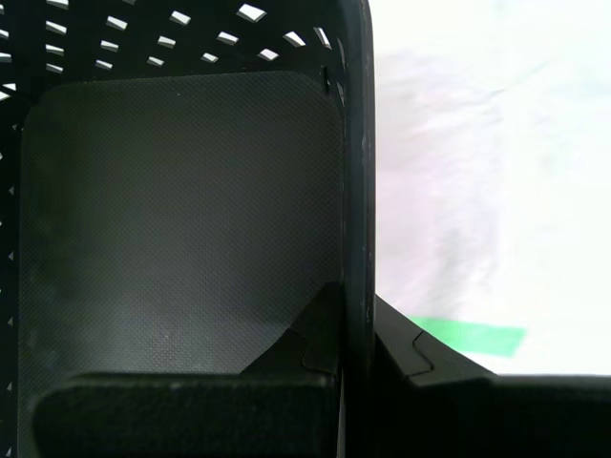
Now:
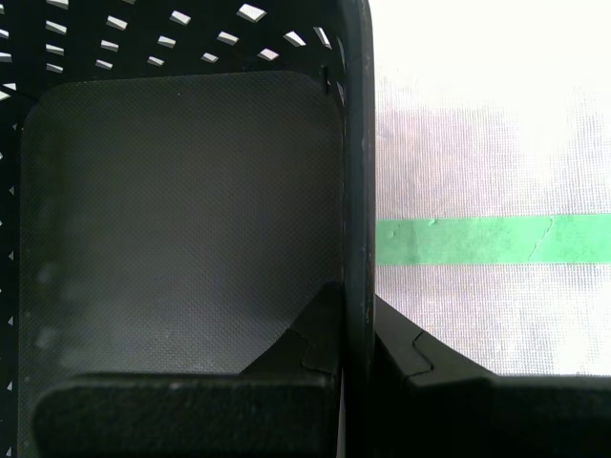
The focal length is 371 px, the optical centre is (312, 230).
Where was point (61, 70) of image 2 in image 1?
moved
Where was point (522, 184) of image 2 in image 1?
[406, 296]
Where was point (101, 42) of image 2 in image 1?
moved
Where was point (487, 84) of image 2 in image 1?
[391, 229]
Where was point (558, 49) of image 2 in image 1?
[437, 211]
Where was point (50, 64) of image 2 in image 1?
moved
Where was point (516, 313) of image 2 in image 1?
hidden
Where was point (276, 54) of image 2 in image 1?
moved
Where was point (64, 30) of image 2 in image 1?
moved
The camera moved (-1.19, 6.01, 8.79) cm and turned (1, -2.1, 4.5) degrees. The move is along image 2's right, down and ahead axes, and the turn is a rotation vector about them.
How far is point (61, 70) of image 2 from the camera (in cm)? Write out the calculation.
Same point in image 1: it moved, so can't triangulate
Depth ~ 16.5 cm
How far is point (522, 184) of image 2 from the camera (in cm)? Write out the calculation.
Same point in image 1: (406, 296)
Lens distortion: small
Without the rotation = (406, 296) rotated by (-1, 2.1, -4.5) degrees = (426, 295)
Parallax in y = 295 - 184 = 111 px
Pixels from centre = 295 - 230 = 65 px
Depth = (focal length * move down - pixels from centre * move ahead) / parallax = (371 * 6.01 - 65 * 8.79) / 111 = (2229.71 - 571.35) / 111 = 1658.36 / 111 = 14.9 cm
